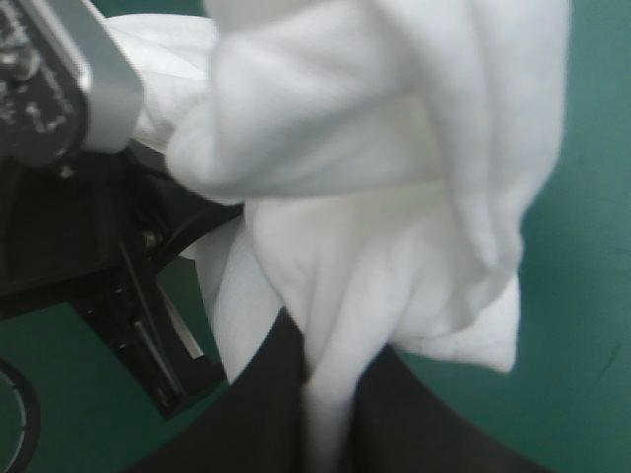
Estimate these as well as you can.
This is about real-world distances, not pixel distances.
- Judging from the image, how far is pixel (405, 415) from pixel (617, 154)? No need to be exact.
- 177 mm
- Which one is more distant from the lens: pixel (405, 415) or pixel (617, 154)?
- pixel (617, 154)
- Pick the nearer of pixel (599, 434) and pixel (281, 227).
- pixel (281, 227)
